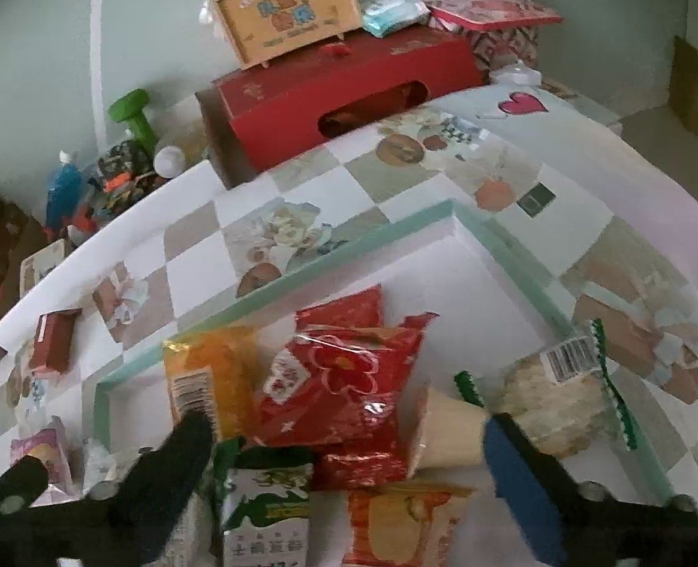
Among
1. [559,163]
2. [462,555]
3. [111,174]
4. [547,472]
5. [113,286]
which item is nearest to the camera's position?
[547,472]

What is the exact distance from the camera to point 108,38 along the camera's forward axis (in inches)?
15.82

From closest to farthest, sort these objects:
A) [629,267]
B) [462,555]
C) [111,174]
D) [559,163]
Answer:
1. [462,555]
2. [629,267]
3. [559,163]
4. [111,174]

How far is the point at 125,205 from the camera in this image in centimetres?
46.7

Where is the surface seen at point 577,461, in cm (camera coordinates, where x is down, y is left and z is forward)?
(8.5, -11.3, 14.0)

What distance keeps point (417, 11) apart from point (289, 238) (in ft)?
1.37

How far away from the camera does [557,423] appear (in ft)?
0.43

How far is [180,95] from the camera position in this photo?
20.98 inches

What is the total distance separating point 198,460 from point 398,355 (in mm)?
76

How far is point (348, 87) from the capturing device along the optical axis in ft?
1.31

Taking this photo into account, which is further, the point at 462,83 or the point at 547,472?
the point at 462,83

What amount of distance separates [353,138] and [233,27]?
288mm

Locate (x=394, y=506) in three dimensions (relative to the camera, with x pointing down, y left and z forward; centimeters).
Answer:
(8.9, -1.9, 12.8)

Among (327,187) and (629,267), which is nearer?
(629,267)

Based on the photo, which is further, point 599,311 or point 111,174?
point 111,174

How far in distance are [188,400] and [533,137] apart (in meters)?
0.34

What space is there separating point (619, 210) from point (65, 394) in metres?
0.50

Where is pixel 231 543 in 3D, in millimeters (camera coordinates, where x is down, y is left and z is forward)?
(108, 49, 120)

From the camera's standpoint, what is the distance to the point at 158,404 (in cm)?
22.9

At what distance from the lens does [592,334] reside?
14.2 centimetres

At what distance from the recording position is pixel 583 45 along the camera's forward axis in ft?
2.34

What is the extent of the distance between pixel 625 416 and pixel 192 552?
0.20 m

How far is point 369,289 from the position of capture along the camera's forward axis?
229 millimetres
